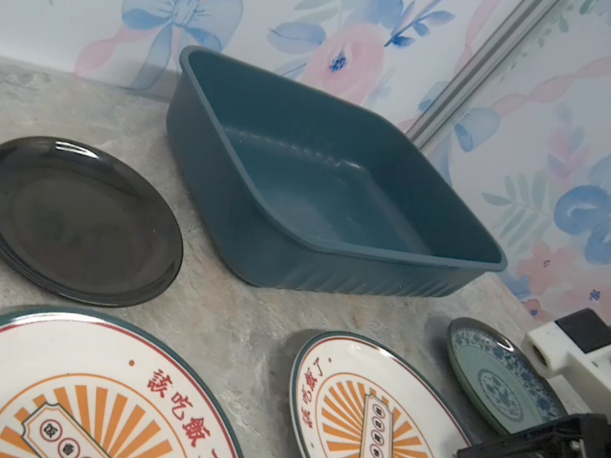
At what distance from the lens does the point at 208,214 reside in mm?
379

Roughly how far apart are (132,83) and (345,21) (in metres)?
0.284

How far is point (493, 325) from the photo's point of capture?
620 millimetres

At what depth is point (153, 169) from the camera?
401mm

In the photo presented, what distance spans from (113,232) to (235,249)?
9.8cm

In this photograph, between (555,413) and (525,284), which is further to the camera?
(525,284)

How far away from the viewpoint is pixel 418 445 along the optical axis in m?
0.374

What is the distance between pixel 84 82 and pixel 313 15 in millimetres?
299

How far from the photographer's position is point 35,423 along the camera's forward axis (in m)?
0.187

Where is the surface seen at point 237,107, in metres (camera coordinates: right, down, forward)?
(-0.079, -0.123, 0.518)

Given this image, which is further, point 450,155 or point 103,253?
point 450,155

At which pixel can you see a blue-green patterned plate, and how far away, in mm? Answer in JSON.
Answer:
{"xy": [498, 380], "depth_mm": 524}

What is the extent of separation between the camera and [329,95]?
0.581 metres

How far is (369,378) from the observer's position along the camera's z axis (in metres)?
0.386

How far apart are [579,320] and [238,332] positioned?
0.253 metres

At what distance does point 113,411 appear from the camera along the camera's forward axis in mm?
220

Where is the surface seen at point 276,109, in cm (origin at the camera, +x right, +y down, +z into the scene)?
(-3.9, -12.4, 54.9)
